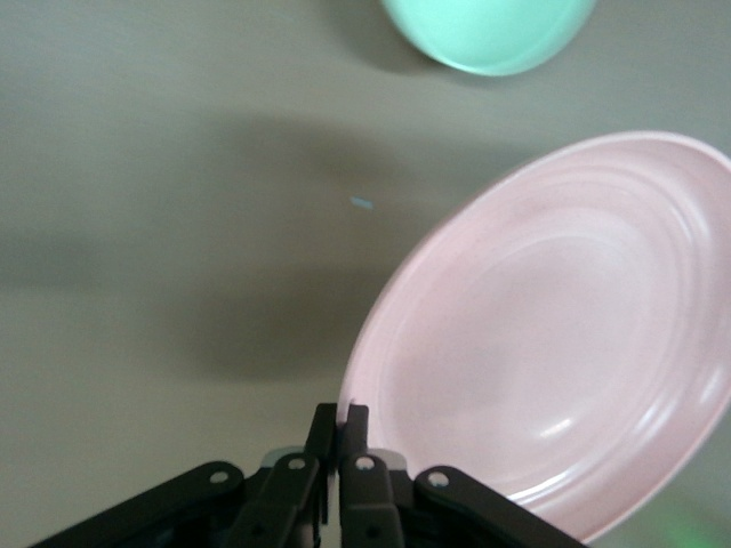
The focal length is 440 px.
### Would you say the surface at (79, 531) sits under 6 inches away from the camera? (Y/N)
Y

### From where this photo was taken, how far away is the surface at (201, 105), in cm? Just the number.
28.3

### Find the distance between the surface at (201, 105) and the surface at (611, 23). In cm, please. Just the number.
29.7

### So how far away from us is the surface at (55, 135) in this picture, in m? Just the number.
0.271

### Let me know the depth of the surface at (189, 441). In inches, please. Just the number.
14.8

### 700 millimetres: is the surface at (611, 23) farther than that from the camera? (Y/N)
N

